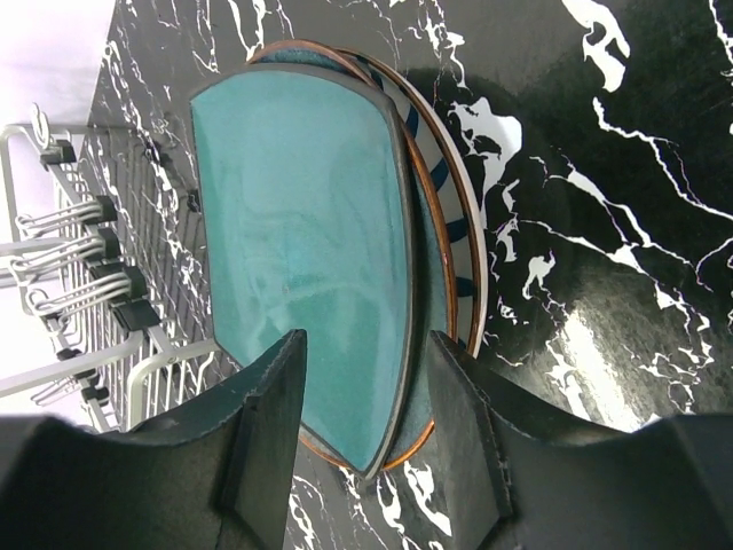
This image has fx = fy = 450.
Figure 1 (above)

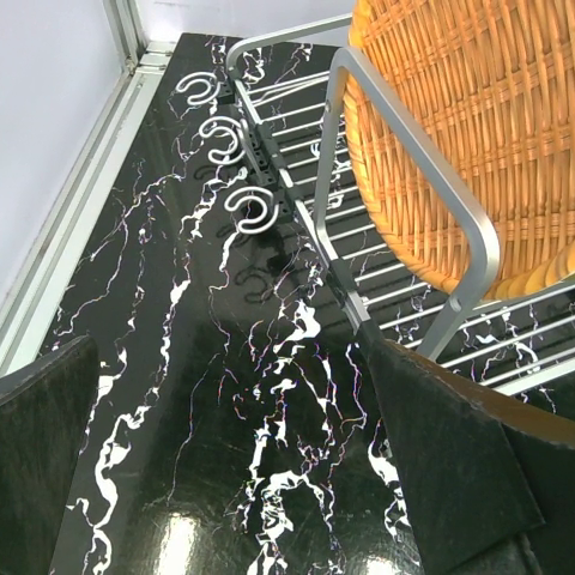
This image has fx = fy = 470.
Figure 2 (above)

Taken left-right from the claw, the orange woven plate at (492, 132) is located four inches to the right.
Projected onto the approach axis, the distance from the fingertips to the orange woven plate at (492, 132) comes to four inches.
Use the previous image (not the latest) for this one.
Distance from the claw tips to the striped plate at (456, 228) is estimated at two inches.
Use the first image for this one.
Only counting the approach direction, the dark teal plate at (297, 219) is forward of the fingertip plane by three inches.
